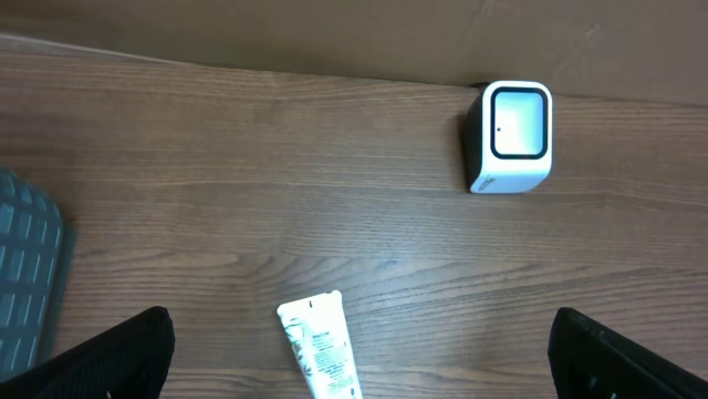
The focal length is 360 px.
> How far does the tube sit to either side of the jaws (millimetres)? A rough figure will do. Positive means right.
-45
